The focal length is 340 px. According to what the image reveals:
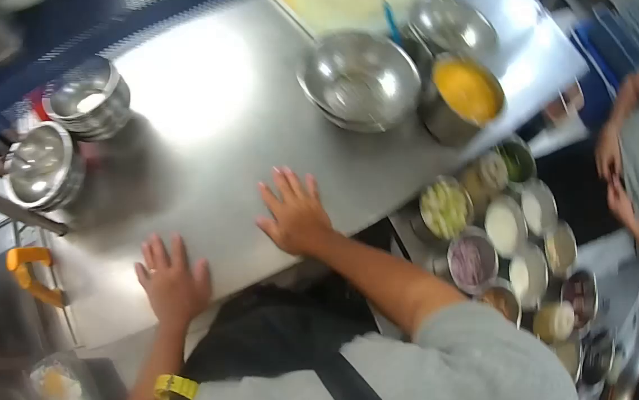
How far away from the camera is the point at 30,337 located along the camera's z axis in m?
0.948

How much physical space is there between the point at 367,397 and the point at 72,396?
1174 mm

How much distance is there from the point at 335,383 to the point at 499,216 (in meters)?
0.615

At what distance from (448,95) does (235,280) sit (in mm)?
558

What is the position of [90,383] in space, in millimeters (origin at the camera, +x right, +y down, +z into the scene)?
(-734, 664, 862)

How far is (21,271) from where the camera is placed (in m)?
0.413

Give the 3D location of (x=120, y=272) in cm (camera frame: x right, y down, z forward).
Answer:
(-38.7, 15.5, 59.1)

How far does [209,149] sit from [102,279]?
0.358 m

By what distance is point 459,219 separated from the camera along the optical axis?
0.684 meters

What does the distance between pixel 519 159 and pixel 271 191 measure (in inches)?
24.79

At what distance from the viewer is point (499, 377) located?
0.622 ft

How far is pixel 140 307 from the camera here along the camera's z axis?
0.579m

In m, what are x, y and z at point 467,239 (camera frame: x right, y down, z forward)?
(0.330, 0.091, 0.706)

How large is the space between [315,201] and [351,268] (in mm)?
153

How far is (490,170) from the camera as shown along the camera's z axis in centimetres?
61.3

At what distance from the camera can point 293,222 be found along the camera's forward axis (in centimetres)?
60.1

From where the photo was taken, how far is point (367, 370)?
0.236 metres

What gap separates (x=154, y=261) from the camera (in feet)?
1.827
